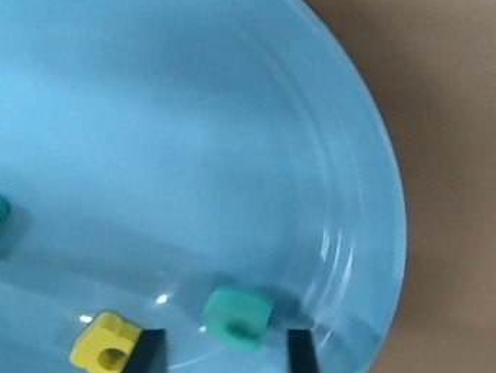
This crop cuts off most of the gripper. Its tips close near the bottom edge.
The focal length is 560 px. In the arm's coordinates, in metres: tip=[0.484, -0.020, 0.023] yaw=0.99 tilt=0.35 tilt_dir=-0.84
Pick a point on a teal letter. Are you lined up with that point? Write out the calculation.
Teal letter: pixel (236, 314)
Where the gripper would land: (232, 314)
Offset right in the picture ≈ 0.001 m
Offset up in the picture ≈ 0.000 m
Picture right, in the arm's axes = (cos(yaw), sin(yaw)) = (cos(0.99), sin(0.99)) = (0.549, 0.836)
Picture up, in the arm's axes = (-sin(yaw), cos(yaw)) = (-0.836, 0.549)
Move = offset right × picture right + offset up × picture up = 0.001 × (0.549, 0.836) + 0.000 × (-0.836, 0.549) = (0.001, 0.001) m
Goal = tip + move = (0.484, -0.020) + (0.001, 0.001) = (0.485, -0.019) m
Length of the move = √(0.001² + 0.001²) = 0.001 m
Lined up (within 0.02 m)? 0.001 < 0.02, so yes
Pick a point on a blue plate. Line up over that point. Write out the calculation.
Blue plate: pixel (269, 58)
Where the gripper would land: (232, 314)
Offset right in the picture ≈ 0.013 m
Offset up in the picture ≈ 0.084 m
Picture right, in the arm's axes = (cos(yaw), sin(yaw)) = (cos(0.99), sin(0.99)) = (0.549, 0.836)
Picture up, in the arm's axes = (-sin(yaw), cos(yaw)) = (-0.836, 0.549)
Move = offset right × picture right + offset up × picture up = 0.013 × (0.549, 0.836) + 0.084 × (-0.836, 0.549) = (-0.063, 0.057) m
Goal = tip + move = (0.484, -0.020) + (-0.063, 0.057) = (0.421, 0.037) m
Length of the move = √((-0.063)² + 0.057²) = 0.085 m
Lined up before moving (within 0.02 m)? 0.085 ≥ 0.02, so no
